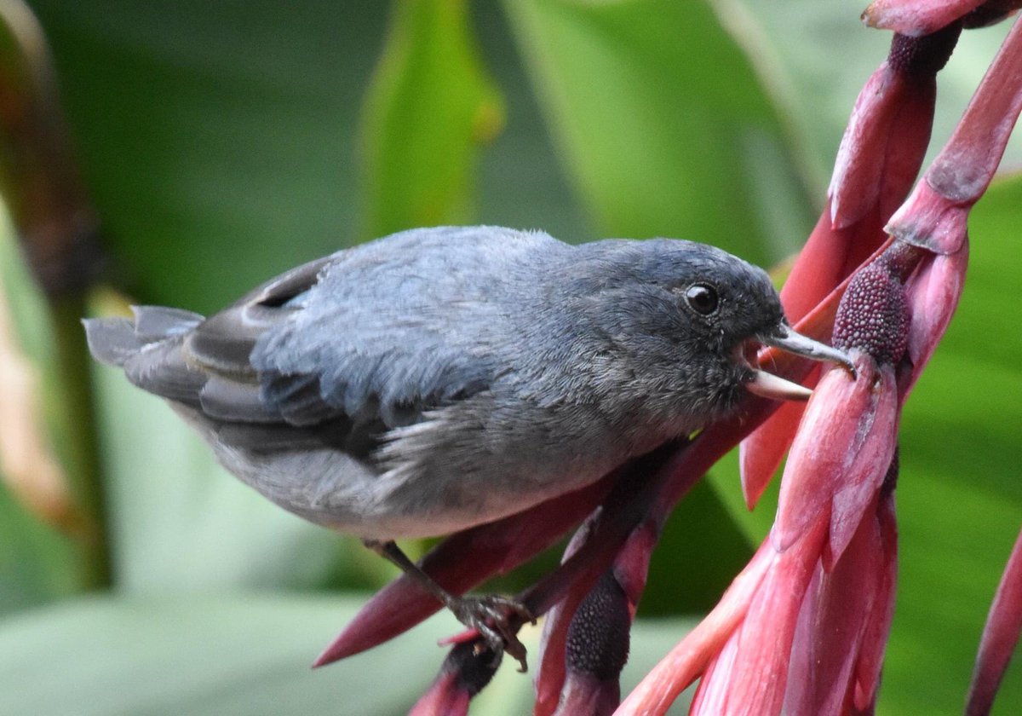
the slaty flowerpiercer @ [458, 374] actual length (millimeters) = 113
